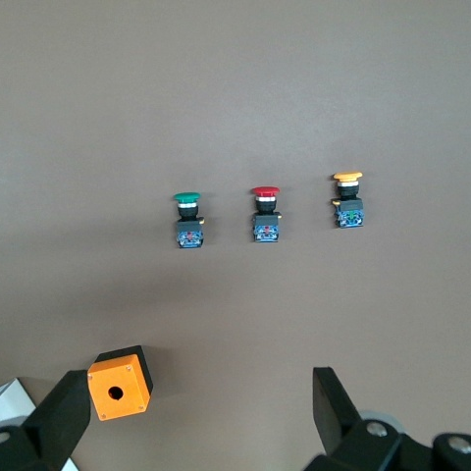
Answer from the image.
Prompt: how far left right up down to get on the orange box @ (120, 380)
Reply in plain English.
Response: You'd go 138 mm left and 189 mm down.

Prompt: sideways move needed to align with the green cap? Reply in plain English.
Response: 46 mm left.

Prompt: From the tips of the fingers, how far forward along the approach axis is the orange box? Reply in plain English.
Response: 361 mm more.

